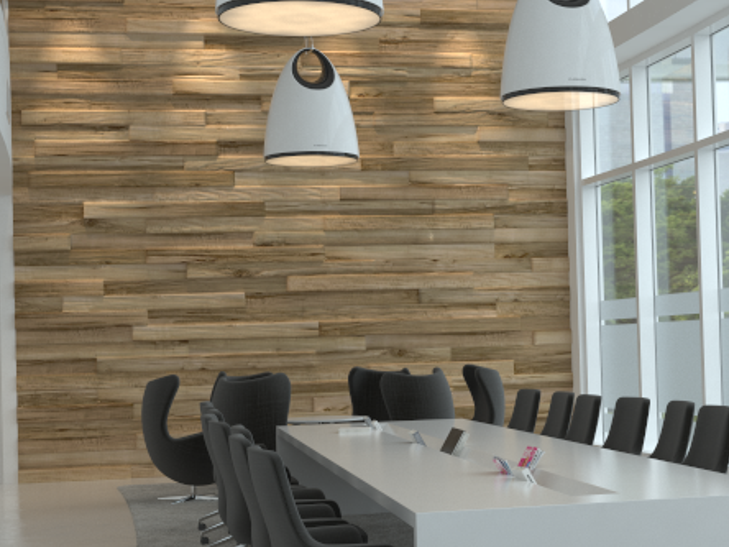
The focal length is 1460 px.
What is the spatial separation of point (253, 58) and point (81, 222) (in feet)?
8.58

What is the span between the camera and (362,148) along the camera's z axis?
16674mm

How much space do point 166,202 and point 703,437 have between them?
972 centimetres

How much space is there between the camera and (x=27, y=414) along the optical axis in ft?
52.9

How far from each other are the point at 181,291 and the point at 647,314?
514cm

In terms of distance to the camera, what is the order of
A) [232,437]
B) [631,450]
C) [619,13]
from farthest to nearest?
1. [619,13]
2. [631,450]
3. [232,437]

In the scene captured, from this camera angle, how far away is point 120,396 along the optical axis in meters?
16.3

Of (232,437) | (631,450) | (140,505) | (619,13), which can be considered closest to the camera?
(232,437)

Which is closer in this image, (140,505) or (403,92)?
(140,505)

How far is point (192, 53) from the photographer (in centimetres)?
1653

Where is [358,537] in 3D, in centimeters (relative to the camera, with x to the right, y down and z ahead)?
(-2, 106, 588)

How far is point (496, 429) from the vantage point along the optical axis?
10.1m

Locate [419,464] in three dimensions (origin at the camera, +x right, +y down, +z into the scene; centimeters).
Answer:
(28, 96, 737)

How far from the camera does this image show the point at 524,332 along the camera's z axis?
16.7m

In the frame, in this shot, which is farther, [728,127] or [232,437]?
[728,127]

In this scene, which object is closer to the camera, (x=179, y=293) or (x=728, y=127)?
(x=728, y=127)

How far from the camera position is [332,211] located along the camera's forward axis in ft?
54.5

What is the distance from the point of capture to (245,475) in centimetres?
621

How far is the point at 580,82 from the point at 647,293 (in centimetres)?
534

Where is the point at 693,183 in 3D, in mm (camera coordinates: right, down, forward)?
(3209, -888, 14001)

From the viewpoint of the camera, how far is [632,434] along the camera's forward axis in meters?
8.97

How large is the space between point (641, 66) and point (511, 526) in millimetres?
10643

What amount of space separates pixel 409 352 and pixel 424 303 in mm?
585
